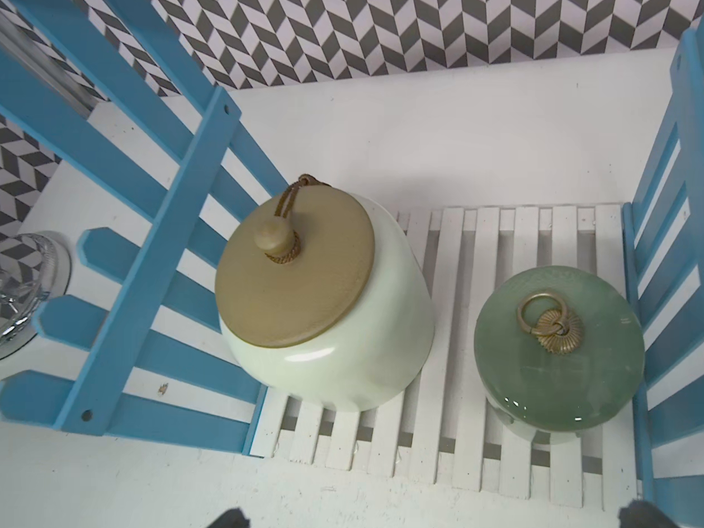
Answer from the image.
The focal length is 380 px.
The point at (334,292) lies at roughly 209 millimeters from the camera.
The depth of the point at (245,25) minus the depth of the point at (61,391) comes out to 292 millimeters.
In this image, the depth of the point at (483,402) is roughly 257 millimeters.
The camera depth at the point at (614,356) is 163 millimeters.
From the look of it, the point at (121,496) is 329 millimeters from the camera.
